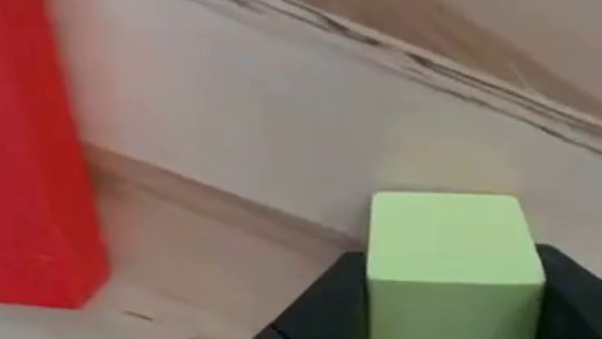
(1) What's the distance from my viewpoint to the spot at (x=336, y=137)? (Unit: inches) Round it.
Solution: approx. 5 inches
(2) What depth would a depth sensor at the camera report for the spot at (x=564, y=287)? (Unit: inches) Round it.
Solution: approx. 3 inches
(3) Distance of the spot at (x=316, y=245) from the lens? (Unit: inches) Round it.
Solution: approx. 5 inches
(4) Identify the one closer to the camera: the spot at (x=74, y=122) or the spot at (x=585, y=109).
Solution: the spot at (x=585, y=109)
